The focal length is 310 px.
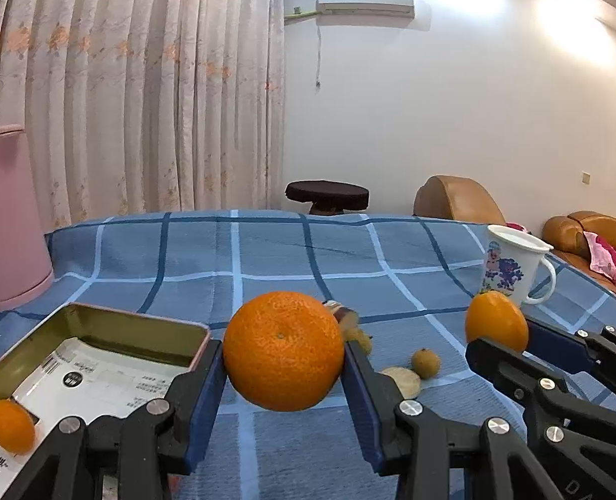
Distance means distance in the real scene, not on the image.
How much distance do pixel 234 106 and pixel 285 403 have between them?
212.5cm

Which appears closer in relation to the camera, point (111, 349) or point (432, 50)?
point (111, 349)

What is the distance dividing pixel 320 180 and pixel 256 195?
1.936 ft

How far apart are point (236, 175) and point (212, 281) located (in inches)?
71.61

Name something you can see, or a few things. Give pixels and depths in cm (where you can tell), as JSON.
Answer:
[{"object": "pink kettle", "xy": [0, 219]}, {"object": "pale disc", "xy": [402, 381]}, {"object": "open metal tin", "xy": [128, 330], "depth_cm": 21.4}, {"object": "small yellowish fruit", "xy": [426, 362], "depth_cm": 23.0}, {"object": "small orange", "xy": [11, 426]}]

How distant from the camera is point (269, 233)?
0.443m

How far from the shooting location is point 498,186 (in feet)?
7.513

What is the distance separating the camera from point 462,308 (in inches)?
13.83

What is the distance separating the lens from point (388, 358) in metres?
0.258

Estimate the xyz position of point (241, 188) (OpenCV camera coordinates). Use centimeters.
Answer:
(-46.8, -44.1, 212.5)

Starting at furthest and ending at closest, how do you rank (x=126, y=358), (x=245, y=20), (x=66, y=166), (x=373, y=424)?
(x=245, y=20)
(x=66, y=166)
(x=126, y=358)
(x=373, y=424)

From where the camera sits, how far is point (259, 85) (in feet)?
6.753

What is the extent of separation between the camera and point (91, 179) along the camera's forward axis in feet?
3.232

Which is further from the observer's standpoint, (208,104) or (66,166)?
(208,104)

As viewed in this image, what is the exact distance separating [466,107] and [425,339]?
2579 millimetres

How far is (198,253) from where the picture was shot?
40.5cm

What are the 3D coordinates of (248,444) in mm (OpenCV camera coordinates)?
(-35, 122, 163)

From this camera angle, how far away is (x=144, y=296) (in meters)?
0.322
